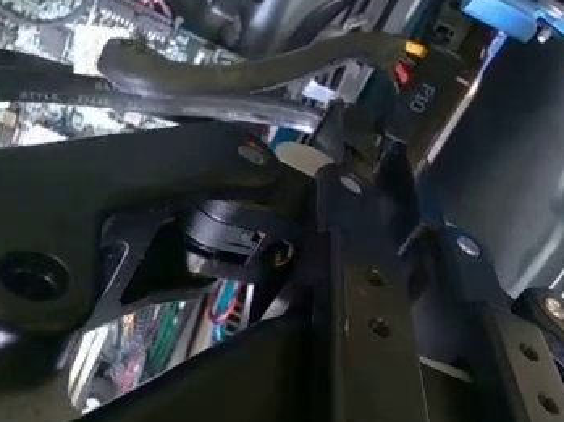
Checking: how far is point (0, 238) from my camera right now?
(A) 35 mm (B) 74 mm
(B)
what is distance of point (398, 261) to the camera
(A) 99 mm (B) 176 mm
(A)
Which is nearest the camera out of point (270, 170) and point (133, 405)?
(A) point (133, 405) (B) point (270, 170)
(A)
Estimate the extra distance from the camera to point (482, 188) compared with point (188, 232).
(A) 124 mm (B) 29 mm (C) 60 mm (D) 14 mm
(A)
